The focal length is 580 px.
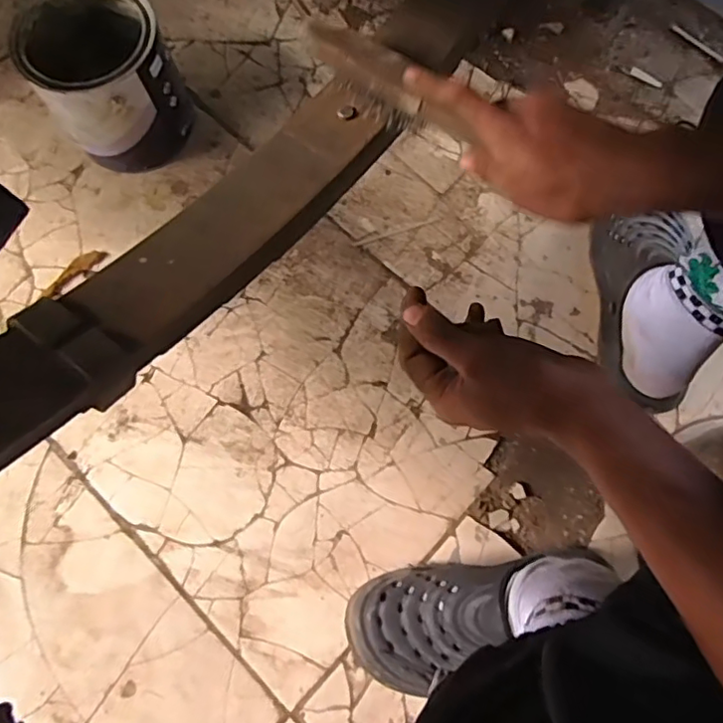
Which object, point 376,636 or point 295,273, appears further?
point 295,273

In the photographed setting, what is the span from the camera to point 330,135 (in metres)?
0.452

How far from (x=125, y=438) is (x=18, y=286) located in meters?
0.228

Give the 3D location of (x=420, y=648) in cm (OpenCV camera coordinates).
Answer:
(5.4, 26.2, 55.6)

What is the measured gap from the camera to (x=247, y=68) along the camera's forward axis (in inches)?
29.26

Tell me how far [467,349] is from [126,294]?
221 mm

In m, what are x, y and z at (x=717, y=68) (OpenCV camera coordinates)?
(0.480, -0.395, 0.743)

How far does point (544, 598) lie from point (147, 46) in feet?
2.110

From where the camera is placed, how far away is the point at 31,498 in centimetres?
63.7

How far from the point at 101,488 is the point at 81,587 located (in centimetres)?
9.6

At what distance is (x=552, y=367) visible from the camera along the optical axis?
33.2 cm

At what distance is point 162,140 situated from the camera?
2.288 feet

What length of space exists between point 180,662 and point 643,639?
0.460 metres

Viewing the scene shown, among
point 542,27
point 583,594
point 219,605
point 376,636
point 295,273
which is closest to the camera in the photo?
point 583,594

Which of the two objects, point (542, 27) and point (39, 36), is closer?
point (39, 36)

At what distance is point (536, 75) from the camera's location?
0.751m

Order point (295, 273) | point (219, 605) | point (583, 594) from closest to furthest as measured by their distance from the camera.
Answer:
point (583, 594), point (219, 605), point (295, 273)

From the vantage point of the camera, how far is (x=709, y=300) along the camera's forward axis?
512 mm

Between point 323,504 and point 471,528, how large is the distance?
159 millimetres

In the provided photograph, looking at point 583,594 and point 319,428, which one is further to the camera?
point 319,428

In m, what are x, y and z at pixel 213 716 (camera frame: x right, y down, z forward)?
(-0.142, 0.341, 0.595)

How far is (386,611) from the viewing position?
1.855ft

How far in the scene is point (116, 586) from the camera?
62.0 cm
